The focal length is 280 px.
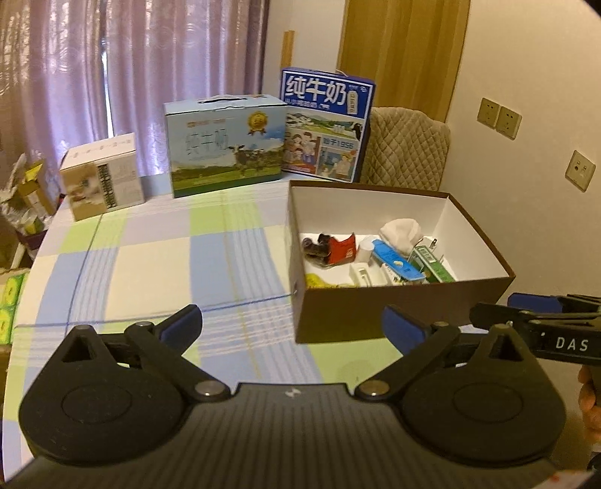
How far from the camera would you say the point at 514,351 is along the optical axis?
0.214 feet

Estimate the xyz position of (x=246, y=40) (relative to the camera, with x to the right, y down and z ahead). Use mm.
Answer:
(-242, -1015, 1153)

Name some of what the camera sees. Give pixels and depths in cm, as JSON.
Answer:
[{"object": "checked tablecloth", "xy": [158, 263], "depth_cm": 45.3}]

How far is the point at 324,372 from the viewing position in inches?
13.32

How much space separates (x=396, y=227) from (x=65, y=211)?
760 mm

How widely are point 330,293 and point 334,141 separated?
490mm

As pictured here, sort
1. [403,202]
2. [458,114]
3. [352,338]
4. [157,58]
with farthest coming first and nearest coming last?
[157,58], [458,114], [403,202], [352,338]

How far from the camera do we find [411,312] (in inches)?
13.67

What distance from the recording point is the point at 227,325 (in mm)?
383

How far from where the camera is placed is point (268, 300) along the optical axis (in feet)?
1.402

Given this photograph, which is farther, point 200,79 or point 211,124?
point 200,79

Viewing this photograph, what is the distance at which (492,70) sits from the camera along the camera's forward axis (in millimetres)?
642

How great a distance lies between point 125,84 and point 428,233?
151.6cm

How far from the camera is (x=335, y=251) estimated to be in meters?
0.481

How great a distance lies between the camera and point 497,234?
79.2 cm

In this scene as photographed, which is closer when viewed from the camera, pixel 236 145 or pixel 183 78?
pixel 236 145

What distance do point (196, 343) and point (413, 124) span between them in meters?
0.880

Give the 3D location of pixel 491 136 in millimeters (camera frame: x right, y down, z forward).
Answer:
(679, -353, 740)
